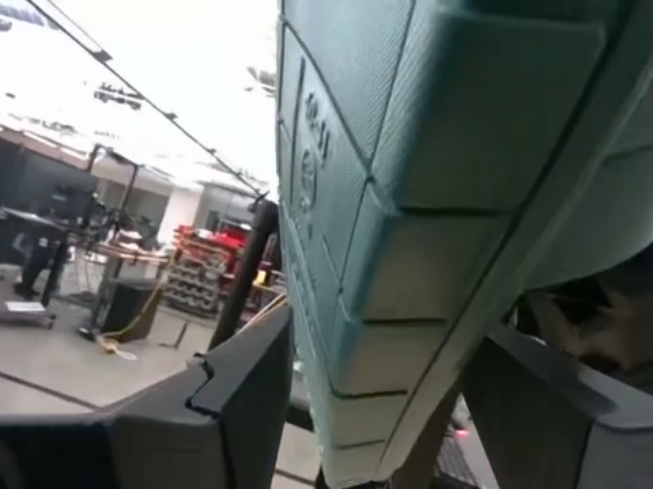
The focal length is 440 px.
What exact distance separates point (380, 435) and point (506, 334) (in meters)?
0.041

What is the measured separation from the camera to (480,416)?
0.289 ft

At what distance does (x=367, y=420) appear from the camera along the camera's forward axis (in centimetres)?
9.9

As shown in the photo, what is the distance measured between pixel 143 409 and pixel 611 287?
140 millimetres

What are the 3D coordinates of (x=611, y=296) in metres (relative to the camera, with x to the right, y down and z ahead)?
(0.092, 0.017, 0.139)

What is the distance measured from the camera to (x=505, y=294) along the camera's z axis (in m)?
0.073

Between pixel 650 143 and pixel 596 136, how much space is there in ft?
0.044

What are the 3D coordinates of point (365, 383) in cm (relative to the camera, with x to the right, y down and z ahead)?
(0.8, 2.8, 8.8)

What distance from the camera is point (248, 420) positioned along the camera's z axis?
68mm

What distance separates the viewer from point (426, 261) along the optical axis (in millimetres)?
67

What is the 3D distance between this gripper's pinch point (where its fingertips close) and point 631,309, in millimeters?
92

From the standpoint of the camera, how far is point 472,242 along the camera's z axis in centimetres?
6.5

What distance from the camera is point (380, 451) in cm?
11.1

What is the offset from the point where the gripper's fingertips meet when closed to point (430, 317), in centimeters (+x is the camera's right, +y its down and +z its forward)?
(0.6, -0.7, -3.3)

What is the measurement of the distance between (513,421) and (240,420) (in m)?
0.047

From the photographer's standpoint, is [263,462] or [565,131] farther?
[263,462]

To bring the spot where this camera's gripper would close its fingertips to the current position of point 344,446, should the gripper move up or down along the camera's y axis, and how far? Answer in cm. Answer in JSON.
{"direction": "down", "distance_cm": 2.9}

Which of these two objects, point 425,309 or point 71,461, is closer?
point 71,461

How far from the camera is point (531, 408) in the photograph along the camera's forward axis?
70mm

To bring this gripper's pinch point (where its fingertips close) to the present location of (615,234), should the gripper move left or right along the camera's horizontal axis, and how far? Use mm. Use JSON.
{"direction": "right", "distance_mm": 35}

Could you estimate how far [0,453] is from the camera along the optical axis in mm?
35

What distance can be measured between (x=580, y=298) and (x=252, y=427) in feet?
0.405

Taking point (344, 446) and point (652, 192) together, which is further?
point (344, 446)

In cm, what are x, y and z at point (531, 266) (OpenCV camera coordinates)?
(3.2, 0.4, 6.9)

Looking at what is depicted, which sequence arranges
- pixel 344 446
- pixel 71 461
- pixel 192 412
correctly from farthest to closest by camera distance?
pixel 344 446 > pixel 192 412 > pixel 71 461

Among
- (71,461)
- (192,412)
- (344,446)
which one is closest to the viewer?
(71,461)

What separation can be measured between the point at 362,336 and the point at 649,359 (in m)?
0.135
